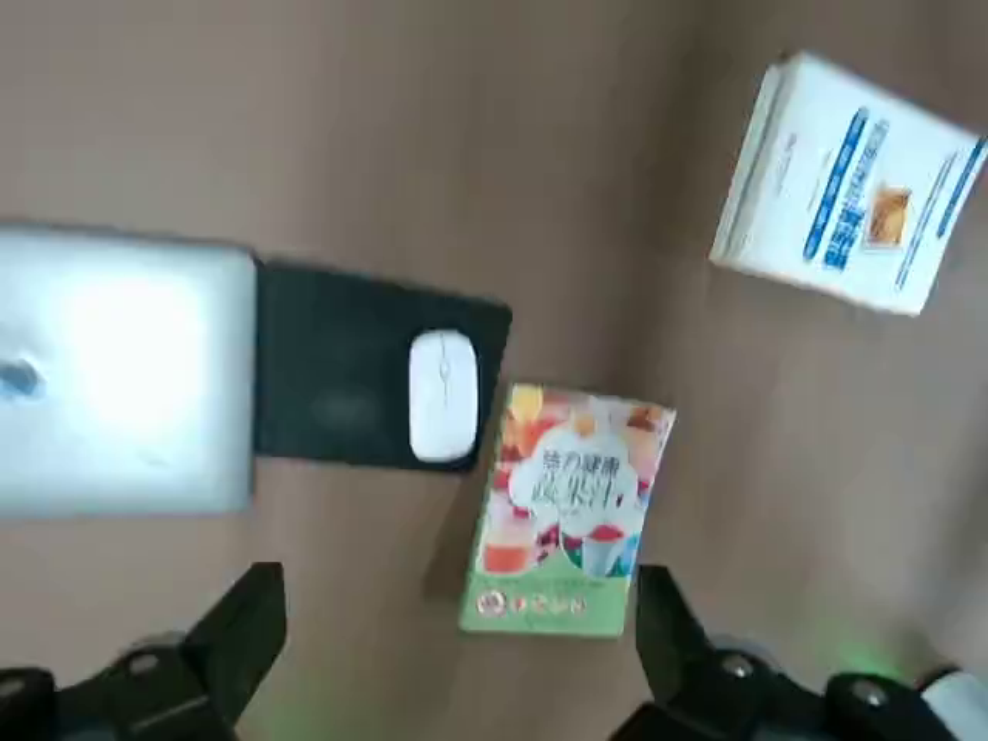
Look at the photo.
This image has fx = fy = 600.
As the camera sees it, on which side, right or left, is the laptop free to be touched without a sideways swipe also catching the book?
left
As the camera sees it, are both 'the gripper isn't left of the laptop' and 'the laptop isn't right of the gripper' true?
yes
